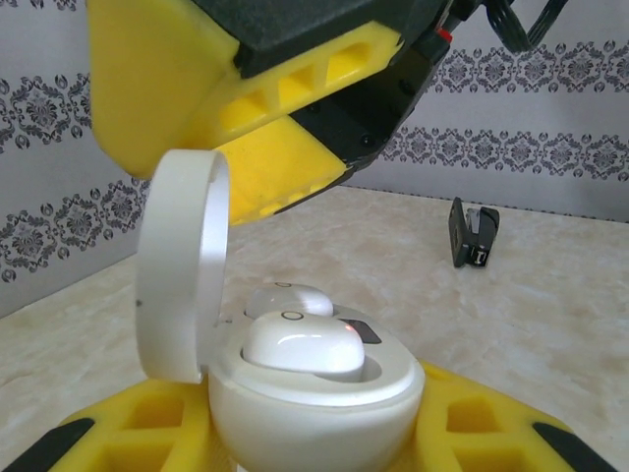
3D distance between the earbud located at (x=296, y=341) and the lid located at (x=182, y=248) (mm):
24
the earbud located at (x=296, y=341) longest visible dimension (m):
0.020
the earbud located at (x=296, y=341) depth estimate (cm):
6.2
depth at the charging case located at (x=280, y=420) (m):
0.054
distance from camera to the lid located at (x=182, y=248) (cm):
5.0
